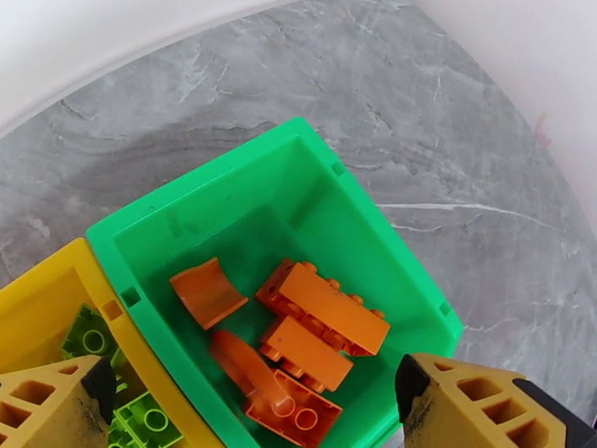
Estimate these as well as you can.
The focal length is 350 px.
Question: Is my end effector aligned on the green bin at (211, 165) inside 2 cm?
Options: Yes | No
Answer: No

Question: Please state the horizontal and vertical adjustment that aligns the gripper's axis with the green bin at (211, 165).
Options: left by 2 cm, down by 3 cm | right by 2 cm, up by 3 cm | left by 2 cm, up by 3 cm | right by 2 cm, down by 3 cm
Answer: left by 2 cm, up by 3 cm

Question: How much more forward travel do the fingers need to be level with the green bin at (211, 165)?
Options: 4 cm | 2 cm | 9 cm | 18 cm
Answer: 9 cm

